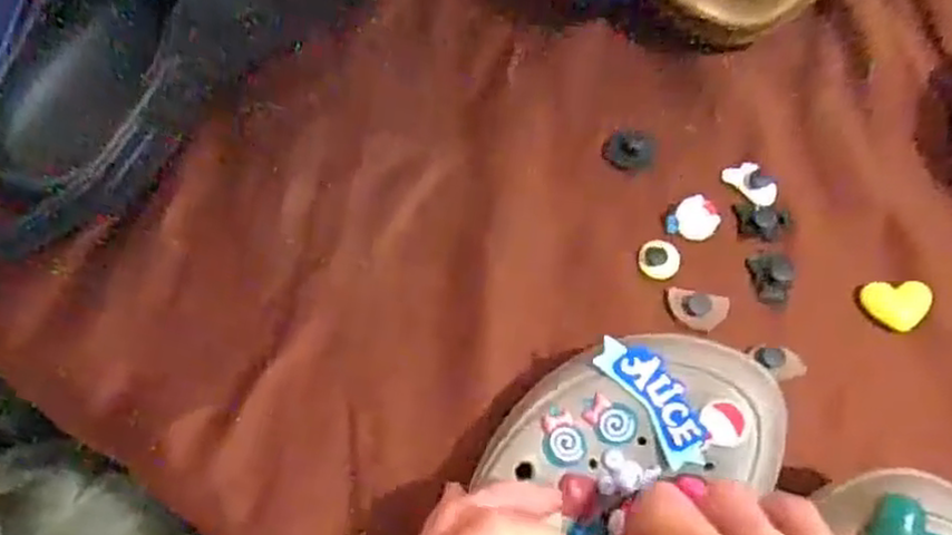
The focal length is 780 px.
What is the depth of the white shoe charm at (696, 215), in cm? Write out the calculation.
Opposite edges: (664, 220), (721, 220)
Actual size ≈ 3.0 cm
Size in pixels = 721 − 664 = 57 px
Distance = focal length × actual size / size in pixels = 780 × 3.0 / 57 = 41.1 cm
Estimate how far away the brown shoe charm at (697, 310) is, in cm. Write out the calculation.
Opposite edges: (665, 301), (729, 312)
Actual size ≈ 3.3 cm
Size in pixels = √((729 − 665)² + (312 − 301)²) = 65 px
Distance = focal length × actual size / size in pixels = 780 × 3.3 / 65 = 39.6 cm
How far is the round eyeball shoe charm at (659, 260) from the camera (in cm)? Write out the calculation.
Opposite edges: (636, 260), (681, 260)
Actual size ≈ 2.3 cm
Size in pixels = 681 − 636 = 45 px
Distance = focal length × actual size / size in pixels = 780 × 2.3 / 45 = 39.9 cm
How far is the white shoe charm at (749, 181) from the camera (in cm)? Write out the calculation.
Opposite edges: (727, 167), (775, 203)
Actual size ≈ 3.3 cm
Size in pixels = √((775 − 727)² + (203 − 167)²) = 60 px
Distance = focal length × actual size / size in pixels = 780 × 3.3 / 60 = 42.9 cm
